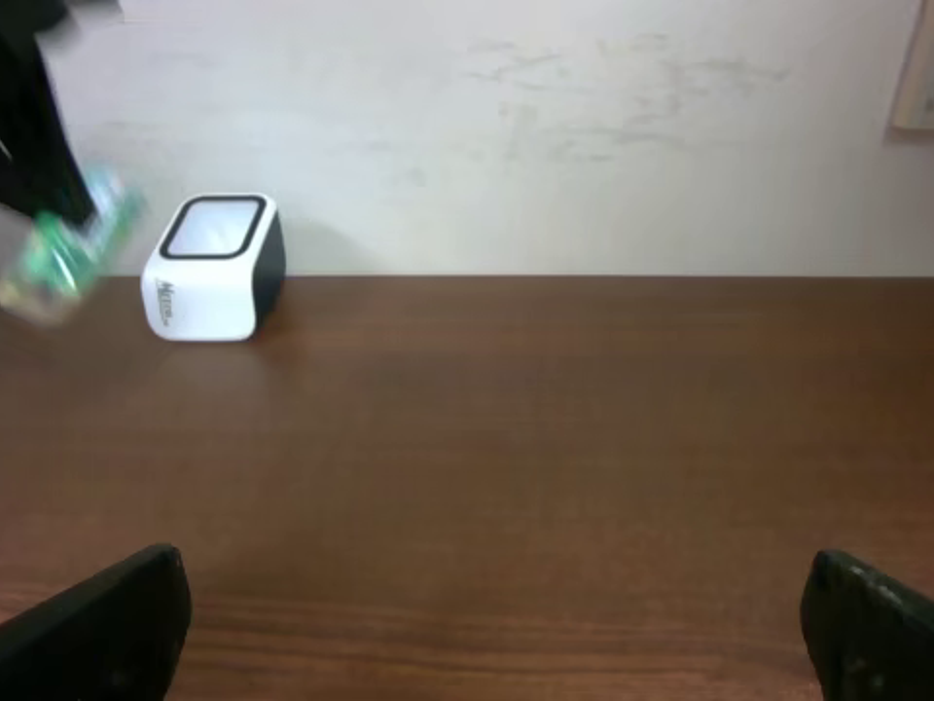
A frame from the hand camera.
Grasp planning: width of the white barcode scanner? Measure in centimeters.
Something like 11.4 cm.

